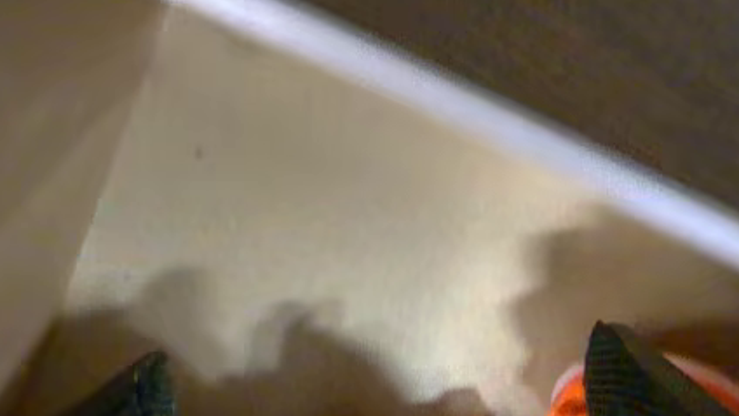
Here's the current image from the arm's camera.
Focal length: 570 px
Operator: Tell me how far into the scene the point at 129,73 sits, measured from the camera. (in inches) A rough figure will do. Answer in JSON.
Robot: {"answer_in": 5}
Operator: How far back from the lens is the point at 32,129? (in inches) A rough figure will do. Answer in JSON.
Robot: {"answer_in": 6}
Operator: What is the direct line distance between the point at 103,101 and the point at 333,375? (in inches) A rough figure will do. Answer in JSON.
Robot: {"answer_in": 4}
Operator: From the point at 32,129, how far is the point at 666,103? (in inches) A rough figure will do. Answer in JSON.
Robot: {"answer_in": 6}
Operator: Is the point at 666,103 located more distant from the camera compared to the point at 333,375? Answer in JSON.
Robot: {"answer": false}
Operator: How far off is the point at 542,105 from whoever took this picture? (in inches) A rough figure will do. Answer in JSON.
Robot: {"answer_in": 5}
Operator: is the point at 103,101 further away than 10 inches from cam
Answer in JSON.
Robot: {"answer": false}
